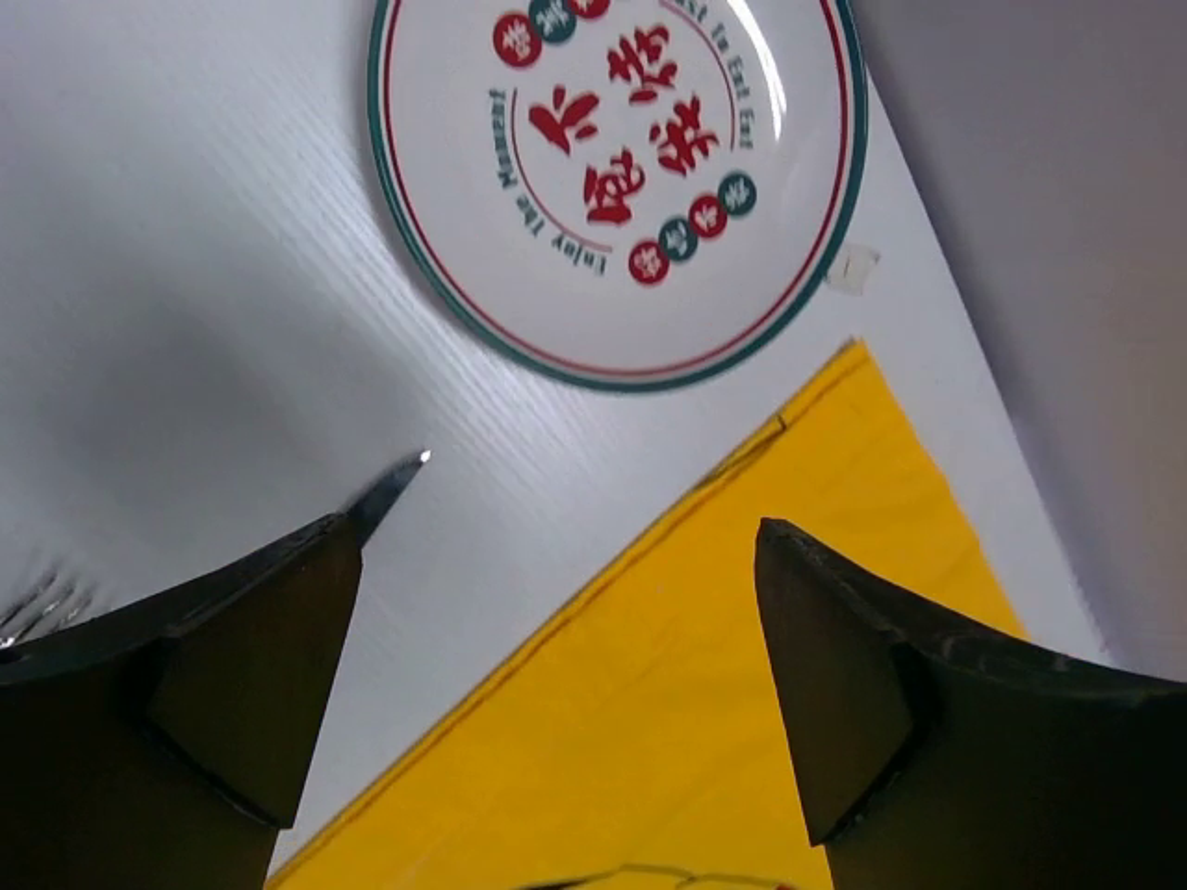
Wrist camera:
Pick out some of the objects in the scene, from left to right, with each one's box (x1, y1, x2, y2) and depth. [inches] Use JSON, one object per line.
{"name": "metal fork", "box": [0, 560, 108, 651], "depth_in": 10.0}
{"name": "yellow cloth", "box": [274, 345, 1022, 890], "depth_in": 14.0}
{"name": "white plate", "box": [369, 0, 866, 391], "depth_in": 11.5}

